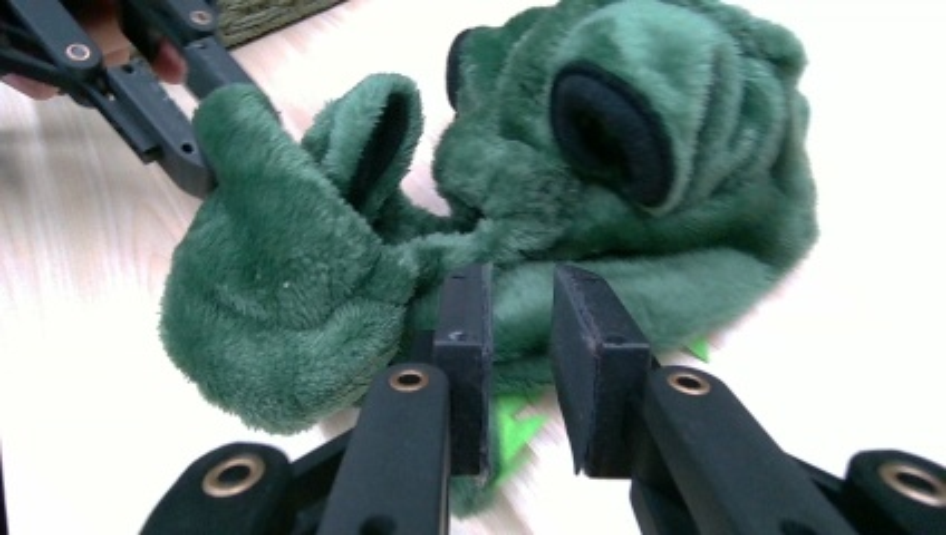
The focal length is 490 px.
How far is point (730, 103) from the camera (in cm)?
14.3
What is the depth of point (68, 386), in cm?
18.5
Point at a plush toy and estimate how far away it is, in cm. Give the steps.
Location: (654, 201)
Endpoints: (166, 294), (803, 129)
Size in the image = sqrt((803 - 166)^2 + (294 - 129)^2) = 658 px
True size: about 20.6 cm
Distance from the camera = focal length * true size / size in the image = 490 * 20.6 / 658 = 15.3 cm
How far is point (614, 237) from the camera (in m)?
0.170
